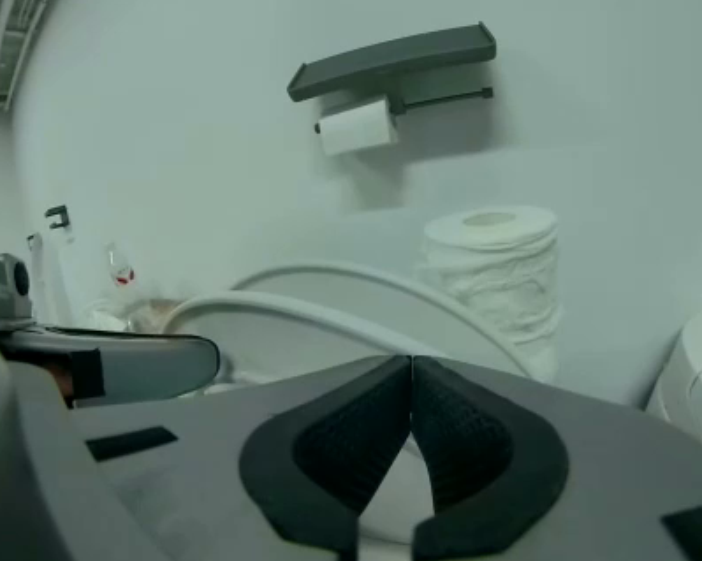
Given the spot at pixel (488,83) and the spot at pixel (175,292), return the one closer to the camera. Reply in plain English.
The spot at pixel (488,83) is in front.
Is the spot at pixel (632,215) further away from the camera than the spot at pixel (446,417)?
Yes
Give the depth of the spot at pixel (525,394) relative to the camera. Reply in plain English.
Close to 6.8 cm.
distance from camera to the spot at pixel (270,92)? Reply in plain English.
It's roughly 40.8 cm from the lens.
